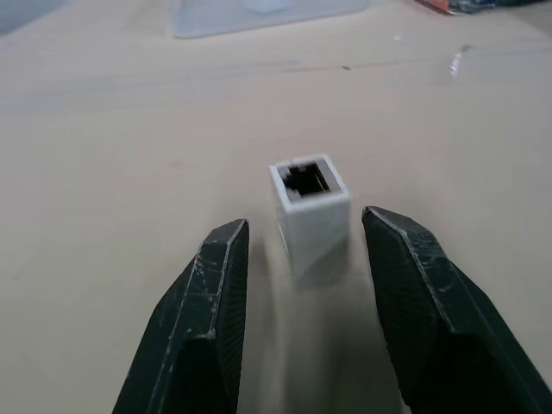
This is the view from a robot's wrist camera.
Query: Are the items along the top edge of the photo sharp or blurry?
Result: Somewhat blurry
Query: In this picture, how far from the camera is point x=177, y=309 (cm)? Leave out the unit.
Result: 6.3
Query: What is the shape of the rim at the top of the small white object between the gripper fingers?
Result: Square
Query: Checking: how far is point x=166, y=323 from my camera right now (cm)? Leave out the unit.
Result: 6.1
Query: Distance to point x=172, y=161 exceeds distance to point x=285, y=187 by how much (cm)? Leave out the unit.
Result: 6.2
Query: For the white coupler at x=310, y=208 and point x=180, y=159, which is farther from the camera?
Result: point x=180, y=159
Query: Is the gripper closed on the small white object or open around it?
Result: Open around it
